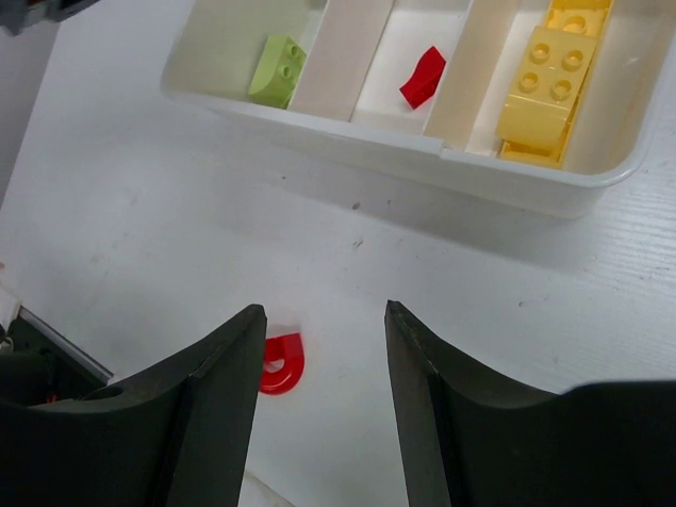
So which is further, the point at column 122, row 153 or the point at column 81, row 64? the point at column 81, row 64
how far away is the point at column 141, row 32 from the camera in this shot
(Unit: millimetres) 464 millimetres
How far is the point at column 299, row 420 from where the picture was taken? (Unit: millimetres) 286 millimetres
